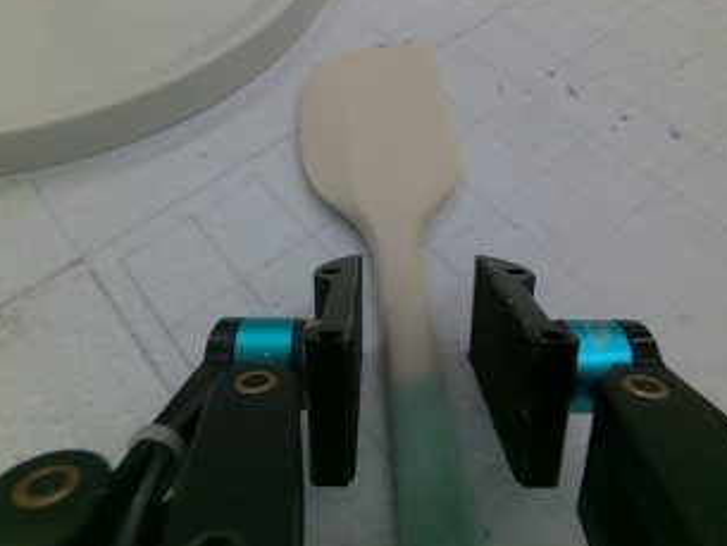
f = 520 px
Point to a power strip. I can't find the power strip in this picture.
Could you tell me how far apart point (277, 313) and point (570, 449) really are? Taking depth into account, point (277, 313) and point (570, 449) are 6.6 centimetres apart.
